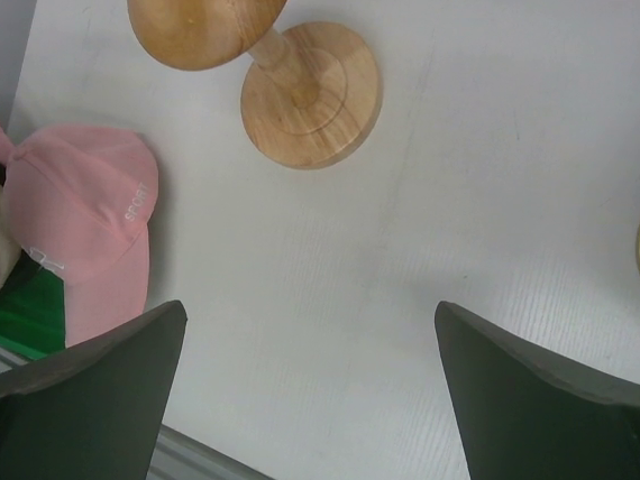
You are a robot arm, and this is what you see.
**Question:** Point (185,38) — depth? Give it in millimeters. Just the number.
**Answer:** 268

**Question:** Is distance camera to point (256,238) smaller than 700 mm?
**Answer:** Yes

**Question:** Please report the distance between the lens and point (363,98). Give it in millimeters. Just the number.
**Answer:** 439

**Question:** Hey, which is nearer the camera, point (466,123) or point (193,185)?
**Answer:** point (466,123)

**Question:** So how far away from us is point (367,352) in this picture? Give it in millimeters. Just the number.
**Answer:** 434

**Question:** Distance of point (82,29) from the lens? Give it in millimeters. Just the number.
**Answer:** 610

